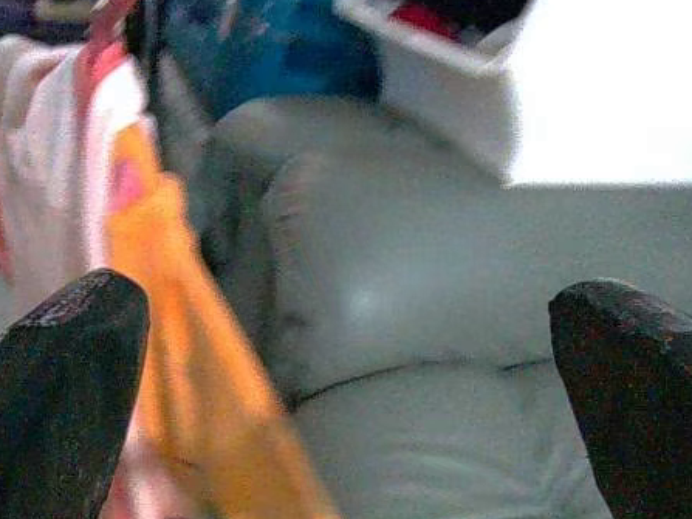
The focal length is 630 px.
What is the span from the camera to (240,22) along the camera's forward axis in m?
0.887

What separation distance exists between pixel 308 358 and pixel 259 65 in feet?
1.620

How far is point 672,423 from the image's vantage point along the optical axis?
0.074 meters

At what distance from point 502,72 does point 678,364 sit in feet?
1.730

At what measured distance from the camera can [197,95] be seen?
40.68 inches

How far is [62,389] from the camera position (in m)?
0.067

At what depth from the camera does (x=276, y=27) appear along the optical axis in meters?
0.838

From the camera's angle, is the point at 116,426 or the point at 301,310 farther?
the point at 301,310

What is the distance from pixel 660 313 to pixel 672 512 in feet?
0.080

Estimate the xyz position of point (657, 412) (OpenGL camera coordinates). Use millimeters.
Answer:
(37, -18, -77)

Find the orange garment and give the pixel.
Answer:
[194,406]

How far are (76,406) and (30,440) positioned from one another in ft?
0.033

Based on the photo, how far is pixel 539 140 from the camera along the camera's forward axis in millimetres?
612

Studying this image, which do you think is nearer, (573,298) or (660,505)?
(660,505)

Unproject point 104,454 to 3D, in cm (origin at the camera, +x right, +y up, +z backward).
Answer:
(-3.2, -2.6, -8.2)

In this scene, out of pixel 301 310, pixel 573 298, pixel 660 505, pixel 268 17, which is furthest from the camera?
pixel 268 17

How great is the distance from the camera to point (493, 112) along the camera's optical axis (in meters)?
0.603

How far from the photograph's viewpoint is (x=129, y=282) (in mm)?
94
